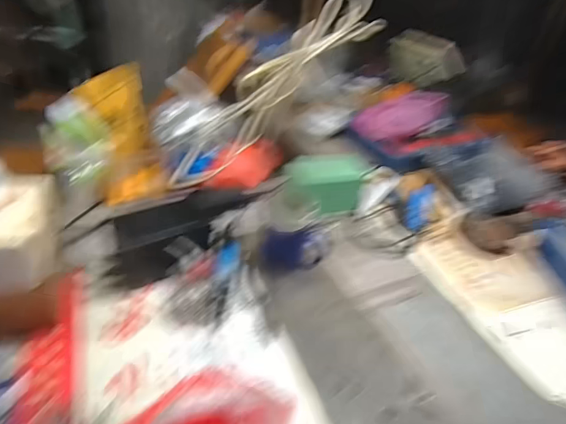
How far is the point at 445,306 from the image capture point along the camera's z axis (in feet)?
2.186

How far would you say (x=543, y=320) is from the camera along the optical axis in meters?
0.640

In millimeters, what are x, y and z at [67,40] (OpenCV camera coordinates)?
(-1188, -951, 2001)

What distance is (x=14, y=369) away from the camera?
47.9cm

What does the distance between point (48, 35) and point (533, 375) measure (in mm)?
2498

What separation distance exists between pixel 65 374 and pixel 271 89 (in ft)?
1.620

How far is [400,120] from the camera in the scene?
106.0 cm

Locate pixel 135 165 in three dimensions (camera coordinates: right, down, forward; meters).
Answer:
(-0.357, -0.113, 0.883)

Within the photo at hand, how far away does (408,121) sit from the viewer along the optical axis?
42.10 inches

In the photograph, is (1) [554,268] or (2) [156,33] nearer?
(1) [554,268]

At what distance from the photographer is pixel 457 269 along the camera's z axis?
0.740 m

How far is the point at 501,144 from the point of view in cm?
109.4

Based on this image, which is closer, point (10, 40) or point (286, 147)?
point (286, 147)

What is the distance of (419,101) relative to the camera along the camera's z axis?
105.2cm

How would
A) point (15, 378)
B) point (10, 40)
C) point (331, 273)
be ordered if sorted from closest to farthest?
point (15, 378) → point (331, 273) → point (10, 40)

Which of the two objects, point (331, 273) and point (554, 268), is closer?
point (331, 273)

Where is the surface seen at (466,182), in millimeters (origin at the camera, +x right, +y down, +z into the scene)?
(466, -77, 933)

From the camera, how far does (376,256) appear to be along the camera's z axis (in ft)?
2.435

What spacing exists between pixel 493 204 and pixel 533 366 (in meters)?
0.433

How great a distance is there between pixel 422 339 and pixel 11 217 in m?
0.609

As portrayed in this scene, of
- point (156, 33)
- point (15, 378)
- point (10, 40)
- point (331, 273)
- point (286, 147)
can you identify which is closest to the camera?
point (15, 378)

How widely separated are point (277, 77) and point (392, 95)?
1058 mm

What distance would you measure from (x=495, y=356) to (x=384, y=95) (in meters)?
1.158
